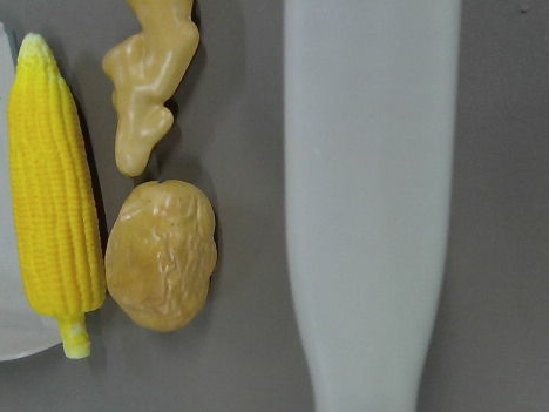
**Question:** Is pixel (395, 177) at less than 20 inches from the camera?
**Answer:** Yes

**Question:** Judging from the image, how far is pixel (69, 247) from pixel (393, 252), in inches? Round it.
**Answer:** 10 inches

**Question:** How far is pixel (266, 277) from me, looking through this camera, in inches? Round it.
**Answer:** 13 inches

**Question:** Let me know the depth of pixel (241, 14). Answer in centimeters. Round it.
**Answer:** 33 centimeters

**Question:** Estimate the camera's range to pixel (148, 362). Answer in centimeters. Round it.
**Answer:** 38 centimeters

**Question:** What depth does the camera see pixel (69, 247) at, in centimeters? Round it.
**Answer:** 35 centimeters

